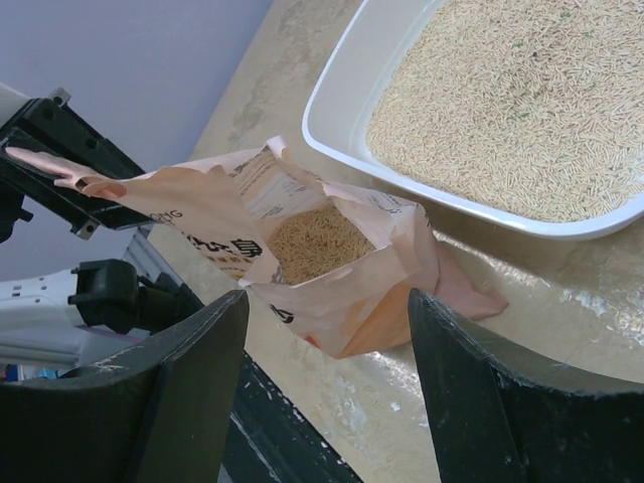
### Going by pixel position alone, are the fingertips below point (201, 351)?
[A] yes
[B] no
B

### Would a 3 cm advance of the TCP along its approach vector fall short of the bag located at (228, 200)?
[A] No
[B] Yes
B

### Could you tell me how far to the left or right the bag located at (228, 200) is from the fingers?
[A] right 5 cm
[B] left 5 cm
B

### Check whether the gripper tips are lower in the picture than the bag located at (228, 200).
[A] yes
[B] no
A

